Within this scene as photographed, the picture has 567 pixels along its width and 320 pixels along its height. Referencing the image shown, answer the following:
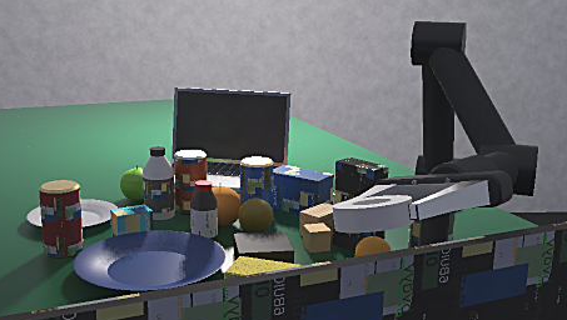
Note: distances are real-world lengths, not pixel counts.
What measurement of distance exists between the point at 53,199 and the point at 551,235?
2.521ft

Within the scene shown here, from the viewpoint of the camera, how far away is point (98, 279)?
1.058 metres

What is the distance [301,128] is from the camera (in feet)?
7.238

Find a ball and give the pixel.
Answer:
(255, 215)

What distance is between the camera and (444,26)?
82.8cm

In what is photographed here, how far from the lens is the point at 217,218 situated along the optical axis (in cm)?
123.7

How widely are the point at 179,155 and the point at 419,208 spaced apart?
0.889 m

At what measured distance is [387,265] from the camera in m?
0.793

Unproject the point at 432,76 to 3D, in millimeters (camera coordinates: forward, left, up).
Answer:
(861, -187, 104)

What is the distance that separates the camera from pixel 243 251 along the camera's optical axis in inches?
44.33

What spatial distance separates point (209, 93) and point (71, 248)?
0.672 m

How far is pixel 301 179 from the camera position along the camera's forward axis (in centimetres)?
138.1

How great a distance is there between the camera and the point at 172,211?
4.495ft

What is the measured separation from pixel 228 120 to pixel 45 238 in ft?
2.190

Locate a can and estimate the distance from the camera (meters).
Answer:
[61, 219], 1.145 meters

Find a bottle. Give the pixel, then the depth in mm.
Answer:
(159,184), 1338 mm

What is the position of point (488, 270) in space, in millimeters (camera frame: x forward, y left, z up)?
(860, -257, -138)

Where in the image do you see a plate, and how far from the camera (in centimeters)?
(149, 260), 115.4 centimeters
